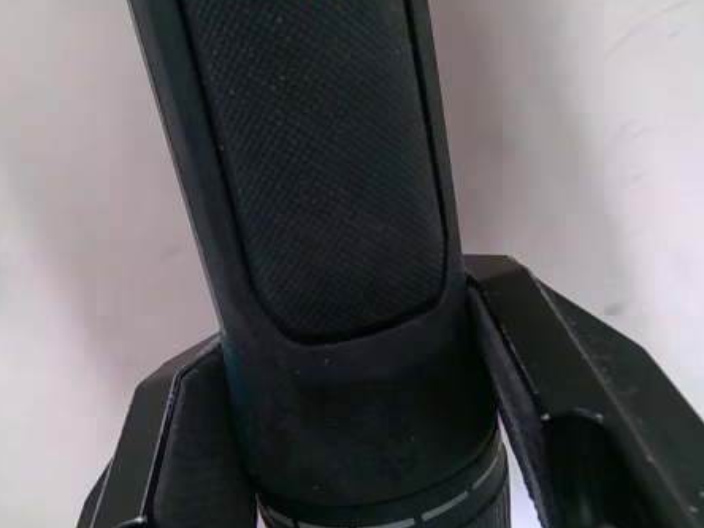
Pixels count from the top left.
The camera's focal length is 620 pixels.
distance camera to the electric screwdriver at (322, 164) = 6.8 cm.
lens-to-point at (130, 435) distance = 7.0 cm.
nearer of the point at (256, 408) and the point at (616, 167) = The point at (256, 408).
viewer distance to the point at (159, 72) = 6.4 cm.
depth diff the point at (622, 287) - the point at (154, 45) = 4.7 cm.
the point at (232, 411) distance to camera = 8.2 cm.
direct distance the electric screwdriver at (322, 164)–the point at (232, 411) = 3.6 cm.
